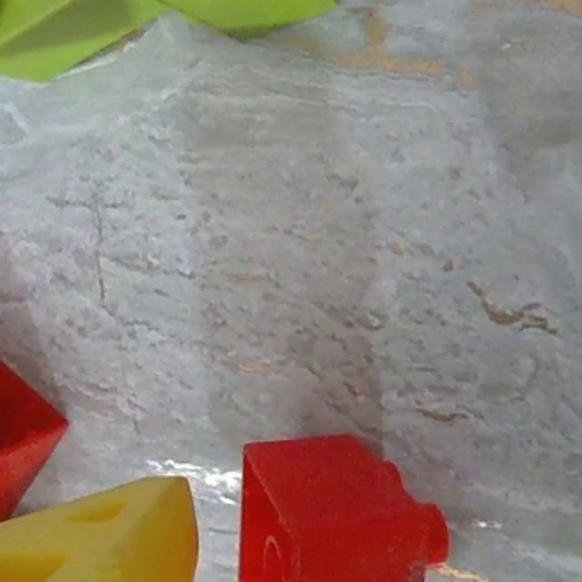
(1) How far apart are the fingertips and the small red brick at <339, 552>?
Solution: ~1.0 centimetres
